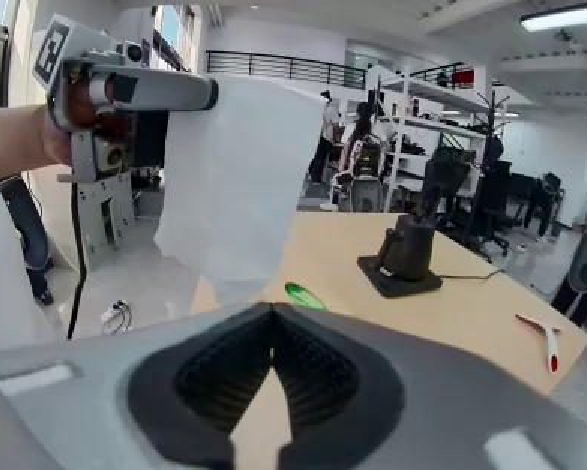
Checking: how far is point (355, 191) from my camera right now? It's 241.1 cm away.
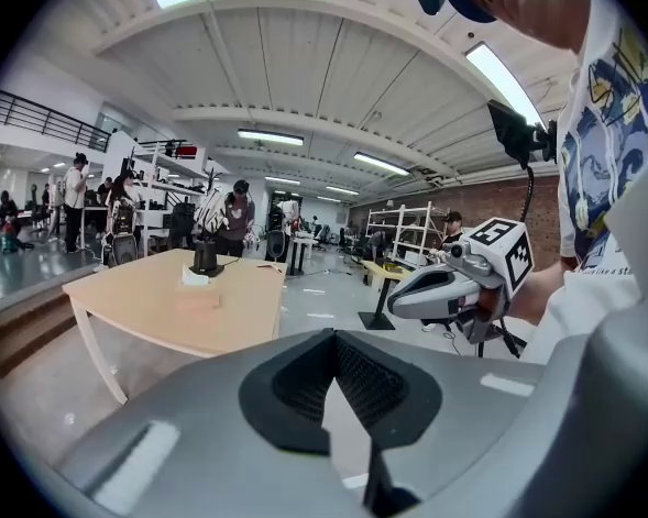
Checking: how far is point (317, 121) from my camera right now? It's 223.9 cm away.
